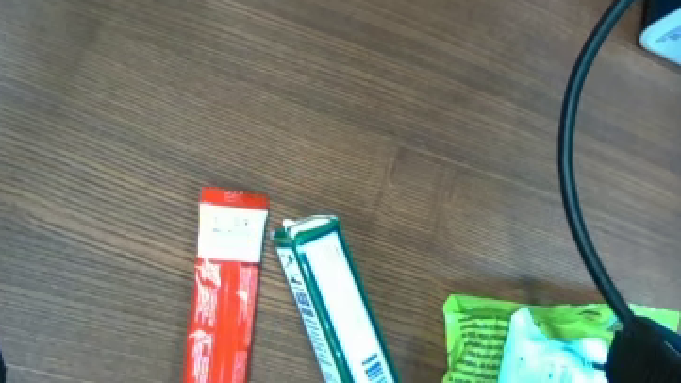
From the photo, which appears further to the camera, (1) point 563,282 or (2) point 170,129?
(1) point 563,282

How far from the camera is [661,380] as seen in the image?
0.286 ft

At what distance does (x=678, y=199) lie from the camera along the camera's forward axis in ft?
1.294

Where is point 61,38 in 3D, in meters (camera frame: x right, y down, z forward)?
(-0.131, -0.072, 0.275)

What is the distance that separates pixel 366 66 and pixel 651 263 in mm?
213

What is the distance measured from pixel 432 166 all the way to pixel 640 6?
18.9cm

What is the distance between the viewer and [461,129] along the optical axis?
1.131 ft

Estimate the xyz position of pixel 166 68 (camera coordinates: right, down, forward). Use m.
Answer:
(-0.085, -0.060, 0.291)

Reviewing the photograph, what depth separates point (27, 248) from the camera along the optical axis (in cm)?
26.6

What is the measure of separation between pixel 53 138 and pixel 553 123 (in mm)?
274

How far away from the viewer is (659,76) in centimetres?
39.7

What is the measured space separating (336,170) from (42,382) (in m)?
0.166

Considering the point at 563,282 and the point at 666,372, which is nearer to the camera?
the point at 666,372

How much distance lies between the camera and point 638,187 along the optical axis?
0.384 m

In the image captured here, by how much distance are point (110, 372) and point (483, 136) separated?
227mm

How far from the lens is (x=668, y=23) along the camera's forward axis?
1.202 feet

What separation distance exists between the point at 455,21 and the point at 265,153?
13.7 cm

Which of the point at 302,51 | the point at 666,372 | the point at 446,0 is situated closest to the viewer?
the point at 666,372

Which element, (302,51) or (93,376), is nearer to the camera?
(93,376)

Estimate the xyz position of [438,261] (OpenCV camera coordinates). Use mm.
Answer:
(52, 36, 335)

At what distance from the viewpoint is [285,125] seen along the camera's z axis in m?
0.310

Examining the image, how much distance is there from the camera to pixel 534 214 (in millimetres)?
357

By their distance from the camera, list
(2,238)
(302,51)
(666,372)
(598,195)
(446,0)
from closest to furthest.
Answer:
(666,372) < (2,238) < (302,51) < (446,0) < (598,195)
